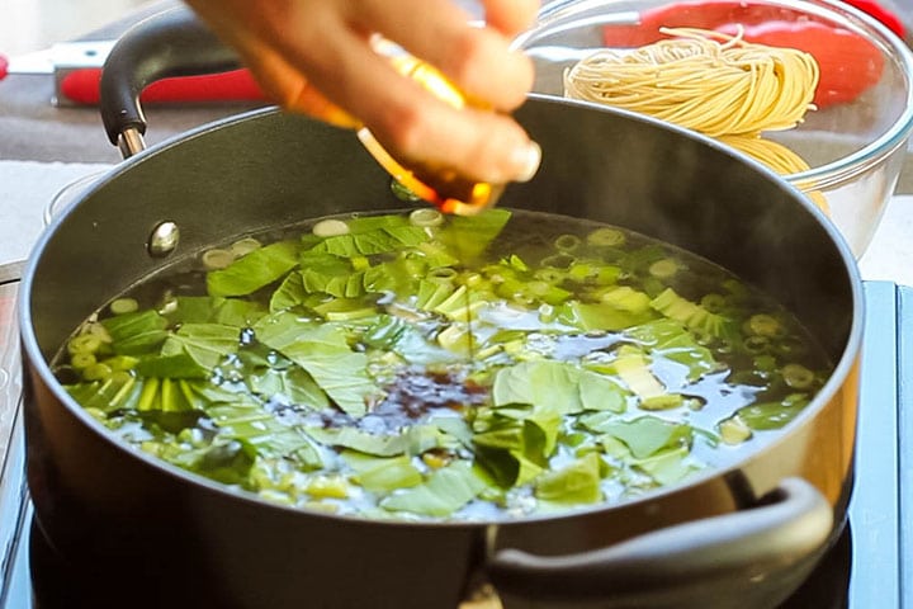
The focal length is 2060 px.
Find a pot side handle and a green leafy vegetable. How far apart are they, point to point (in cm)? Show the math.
Pot side handle: pixel (677, 555), depth ≈ 60.0 cm
Green leafy vegetable: pixel (254, 270), depth ≈ 91.4 cm
Gap across the image ≈ 17.7 cm
Depth gap = 91.4 − 60.0 = 31.4 cm
Total distance = √(gap across the image² + depth gap²) = √(17.7² + 31.4²) = 36.0 cm
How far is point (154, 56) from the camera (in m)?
0.878
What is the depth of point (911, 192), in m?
1.183
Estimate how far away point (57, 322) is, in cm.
85.0
